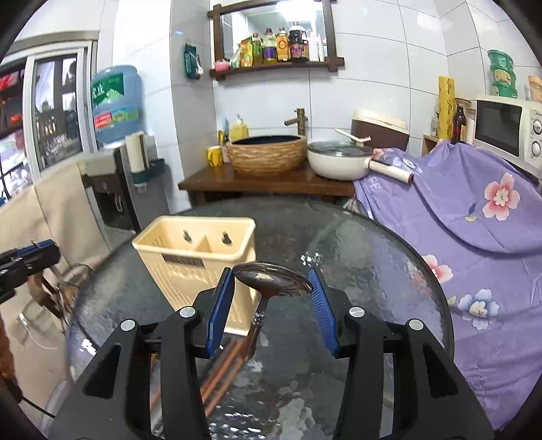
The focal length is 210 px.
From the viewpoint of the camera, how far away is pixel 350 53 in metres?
0.820

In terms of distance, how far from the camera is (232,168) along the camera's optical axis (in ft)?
3.451

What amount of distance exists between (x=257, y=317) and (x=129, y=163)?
95.4cm

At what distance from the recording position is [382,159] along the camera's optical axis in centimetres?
70.4

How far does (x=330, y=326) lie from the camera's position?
0.075 metres

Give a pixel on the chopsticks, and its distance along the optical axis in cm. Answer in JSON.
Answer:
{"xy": [220, 376], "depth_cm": 20.7}

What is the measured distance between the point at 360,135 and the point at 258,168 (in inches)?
19.63

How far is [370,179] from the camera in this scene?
73.8 centimetres

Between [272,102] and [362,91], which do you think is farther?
[272,102]

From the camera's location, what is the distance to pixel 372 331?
65 mm

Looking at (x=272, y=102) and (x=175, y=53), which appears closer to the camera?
(x=175, y=53)

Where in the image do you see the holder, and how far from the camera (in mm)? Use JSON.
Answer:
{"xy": [190, 261], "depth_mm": 202}

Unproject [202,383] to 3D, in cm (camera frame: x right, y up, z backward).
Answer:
(-8.8, -21.3, -19.5)

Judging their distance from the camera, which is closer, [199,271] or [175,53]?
[199,271]

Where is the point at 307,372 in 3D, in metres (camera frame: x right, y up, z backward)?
(0.047, -0.199, -0.213)

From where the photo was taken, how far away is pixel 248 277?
11.4 cm

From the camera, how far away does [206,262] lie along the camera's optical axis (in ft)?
0.649

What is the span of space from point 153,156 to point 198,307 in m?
1.098

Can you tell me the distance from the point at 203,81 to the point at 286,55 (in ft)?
1.648

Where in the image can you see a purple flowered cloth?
(474, 217)
